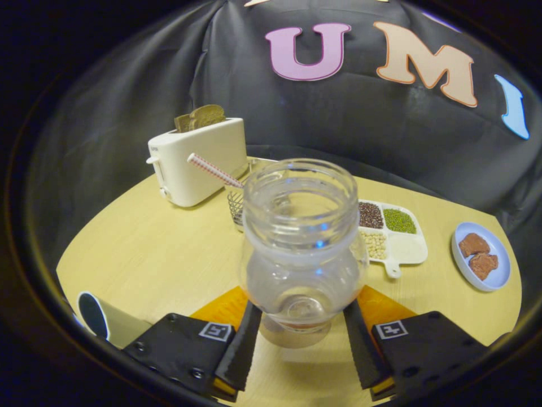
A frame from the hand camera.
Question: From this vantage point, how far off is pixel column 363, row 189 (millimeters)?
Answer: About 371 millimeters from the camera.

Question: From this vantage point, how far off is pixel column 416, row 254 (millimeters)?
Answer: About 200 millimeters from the camera.

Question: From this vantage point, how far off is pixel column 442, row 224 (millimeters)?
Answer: About 246 millimeters from the camera.

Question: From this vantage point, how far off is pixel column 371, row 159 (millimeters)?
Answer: About 524 millimeters from the camera.

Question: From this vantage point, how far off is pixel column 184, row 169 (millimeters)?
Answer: About 317 millimeters from the camera.

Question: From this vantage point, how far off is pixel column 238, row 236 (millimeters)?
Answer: About 286 millimeters from the camera.

